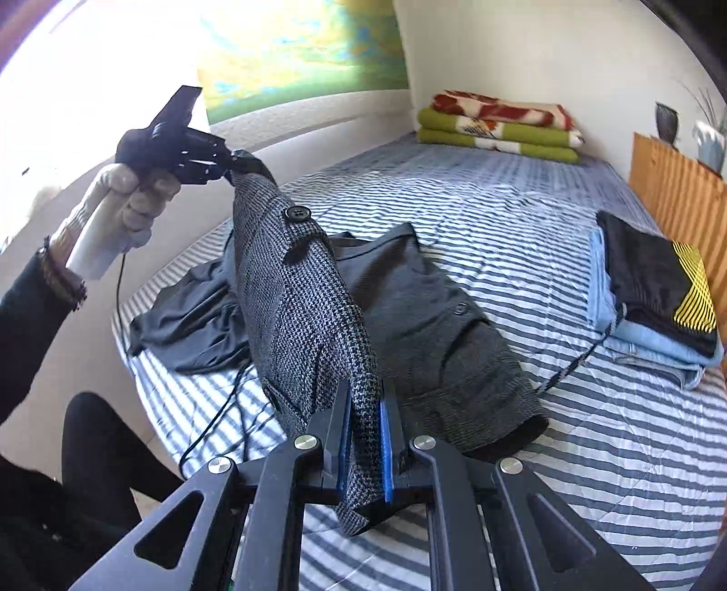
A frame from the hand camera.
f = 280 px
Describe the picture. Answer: A gripper holds a grey textured garment above a striped bed while a gloved person holds a dark device at its upper end, with other clothes and folded blankets nearby.
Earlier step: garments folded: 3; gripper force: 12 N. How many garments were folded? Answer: 3 garments
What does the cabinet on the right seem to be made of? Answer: Wood
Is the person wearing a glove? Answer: Yes, the hand on the left is wearing a light-colored glove.
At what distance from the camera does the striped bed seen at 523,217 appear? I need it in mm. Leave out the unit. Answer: 568
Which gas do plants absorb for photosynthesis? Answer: Carbon dioxide
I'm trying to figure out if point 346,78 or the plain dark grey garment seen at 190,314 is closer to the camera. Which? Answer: plain dark grey garment seen at 190,314
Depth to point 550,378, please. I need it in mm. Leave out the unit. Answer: 276
